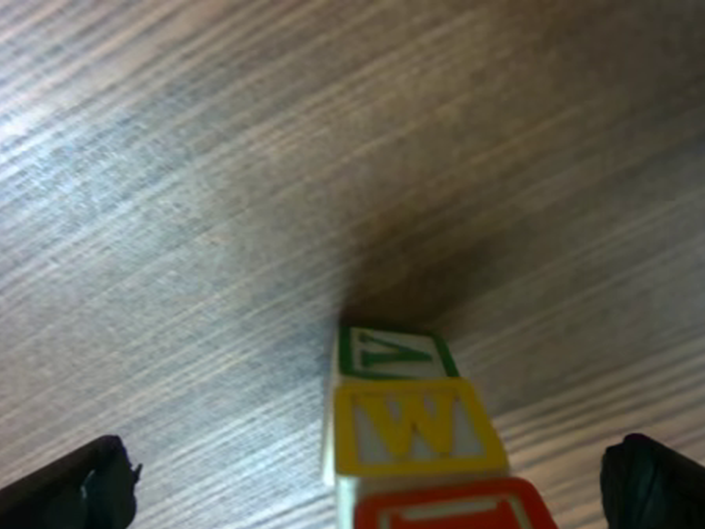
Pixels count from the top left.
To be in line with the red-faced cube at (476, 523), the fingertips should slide 0.7 in to the right.
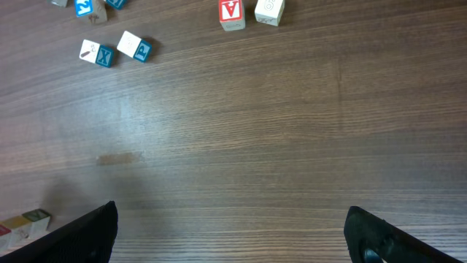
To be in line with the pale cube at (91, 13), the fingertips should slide 8.4 in to the left.
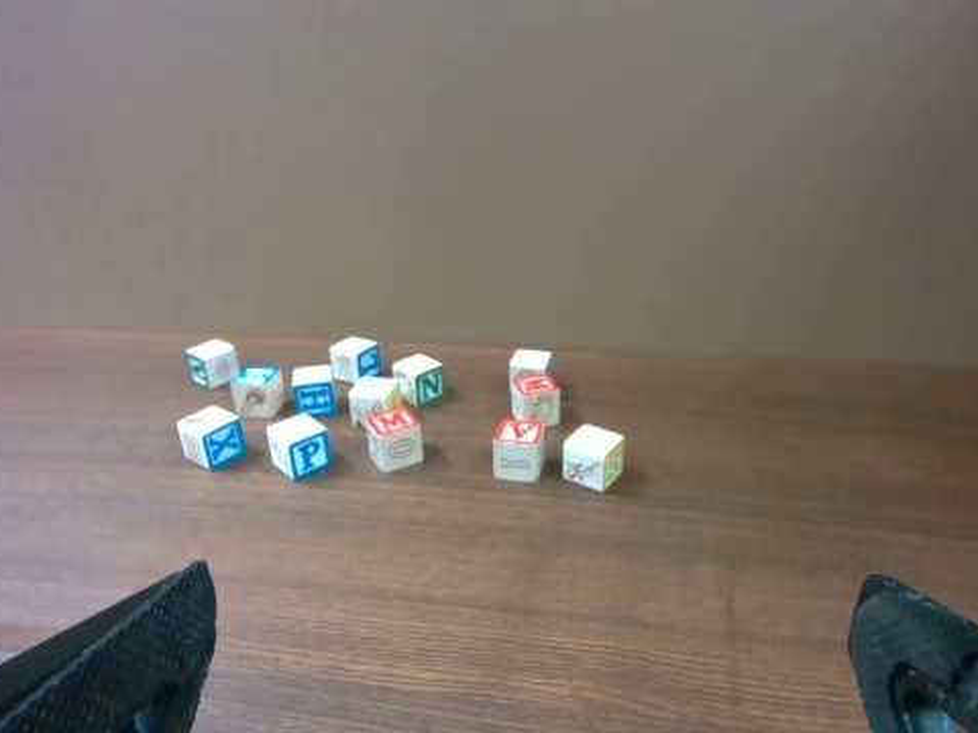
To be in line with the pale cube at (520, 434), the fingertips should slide 0.4 in to the left.
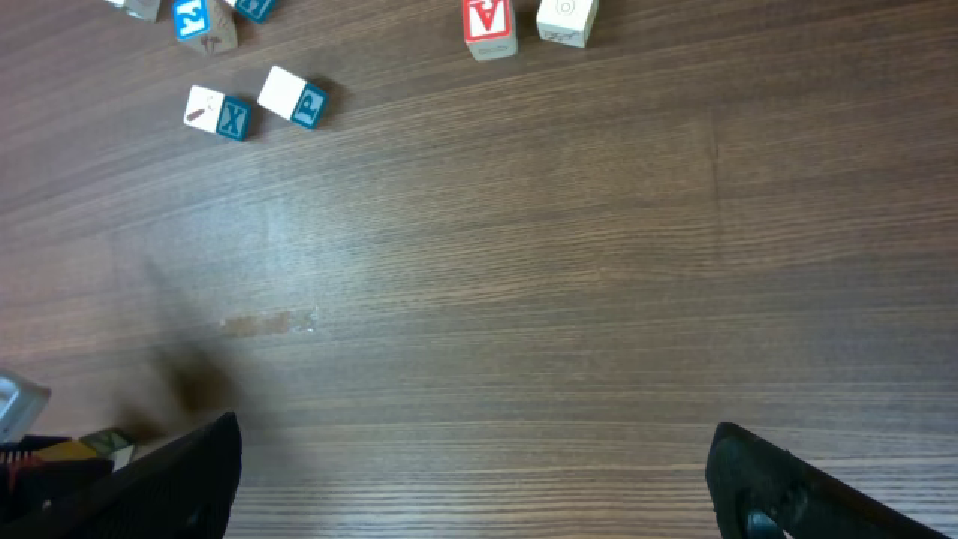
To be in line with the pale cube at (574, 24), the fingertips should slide 2.3 in to the right.
